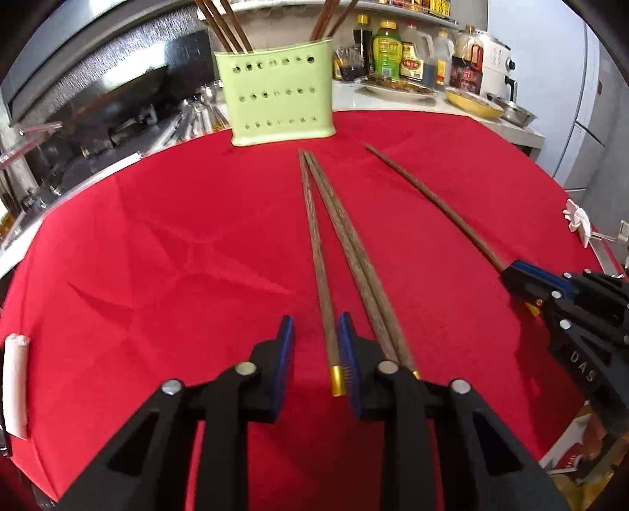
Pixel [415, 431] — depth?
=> 1.9 inches
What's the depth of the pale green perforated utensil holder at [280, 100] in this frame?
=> 9.7 inches
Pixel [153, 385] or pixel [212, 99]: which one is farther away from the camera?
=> Pixel [212, 99]
